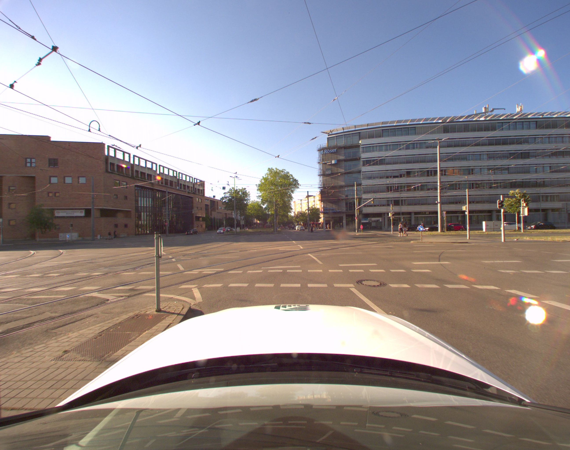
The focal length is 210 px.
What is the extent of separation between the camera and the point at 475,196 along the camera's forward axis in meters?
48.3

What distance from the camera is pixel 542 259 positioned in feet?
29.4

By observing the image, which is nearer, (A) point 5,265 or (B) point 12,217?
(A) point 5,265

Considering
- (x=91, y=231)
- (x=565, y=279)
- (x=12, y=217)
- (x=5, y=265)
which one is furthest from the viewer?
(x=12, y=217)

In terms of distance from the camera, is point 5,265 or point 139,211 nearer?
point 5,265

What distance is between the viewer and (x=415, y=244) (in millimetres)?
15599

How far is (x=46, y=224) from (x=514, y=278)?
60741 mm

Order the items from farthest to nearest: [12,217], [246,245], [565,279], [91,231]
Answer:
[12,217] > [91,231] > [246,245] > [565,279]

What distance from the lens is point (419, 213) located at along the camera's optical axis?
50499mm

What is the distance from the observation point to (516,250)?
1181 cm

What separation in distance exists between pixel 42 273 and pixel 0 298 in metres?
3.91

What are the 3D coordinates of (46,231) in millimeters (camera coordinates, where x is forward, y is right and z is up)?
(39120, -44394, -1327)

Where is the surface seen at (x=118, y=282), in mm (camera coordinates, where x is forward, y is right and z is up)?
(6506, -5201, -1762)

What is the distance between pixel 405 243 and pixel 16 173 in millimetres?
70231

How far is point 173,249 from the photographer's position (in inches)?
646

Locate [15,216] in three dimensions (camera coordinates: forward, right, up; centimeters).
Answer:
(4297, -5501, 145)

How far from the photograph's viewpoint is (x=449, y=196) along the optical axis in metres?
48.6

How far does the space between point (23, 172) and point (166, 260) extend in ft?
192

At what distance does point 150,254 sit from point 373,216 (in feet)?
161

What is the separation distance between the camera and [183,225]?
66307mm

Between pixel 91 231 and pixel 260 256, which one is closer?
pixel 260 256

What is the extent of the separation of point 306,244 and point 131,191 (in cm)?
5348

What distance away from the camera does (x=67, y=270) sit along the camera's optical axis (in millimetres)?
8714
